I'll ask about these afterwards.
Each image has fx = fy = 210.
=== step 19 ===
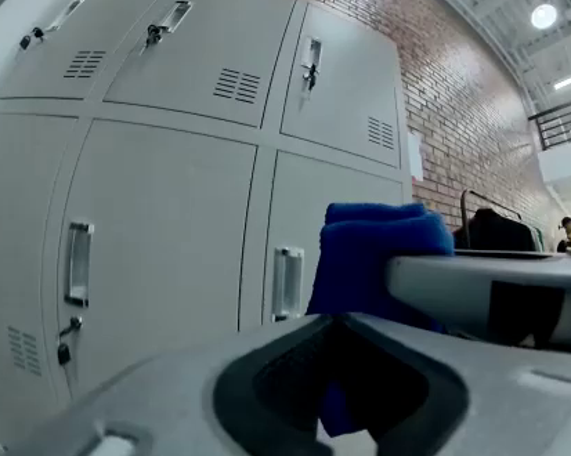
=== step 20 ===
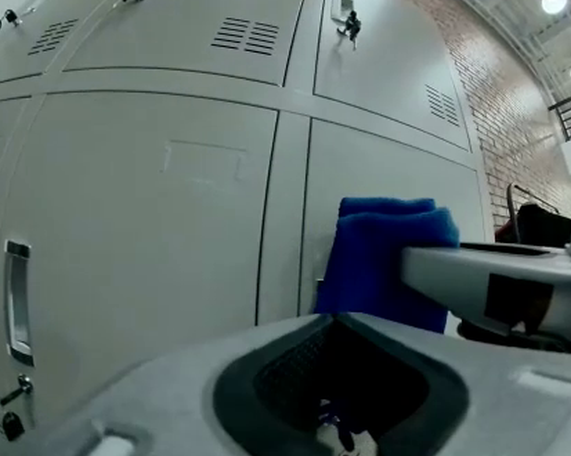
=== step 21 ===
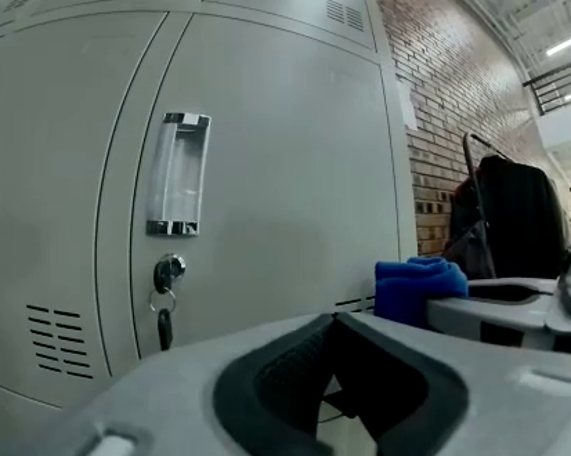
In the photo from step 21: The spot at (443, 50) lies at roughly 99.7cm from the camera.
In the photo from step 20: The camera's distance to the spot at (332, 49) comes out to 20.6cm.
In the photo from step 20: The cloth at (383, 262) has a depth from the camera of 11.8cm.
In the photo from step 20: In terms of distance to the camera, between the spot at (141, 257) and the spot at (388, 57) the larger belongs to the spot at (388, 57).
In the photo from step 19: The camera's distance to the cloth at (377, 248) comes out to 10.4cm.
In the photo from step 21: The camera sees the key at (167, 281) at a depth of 14.9cm.
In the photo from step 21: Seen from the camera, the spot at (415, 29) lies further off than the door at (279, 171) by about 73.8cm.
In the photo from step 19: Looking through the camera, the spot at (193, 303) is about 26.9cm away.
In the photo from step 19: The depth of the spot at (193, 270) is 27.4cm.
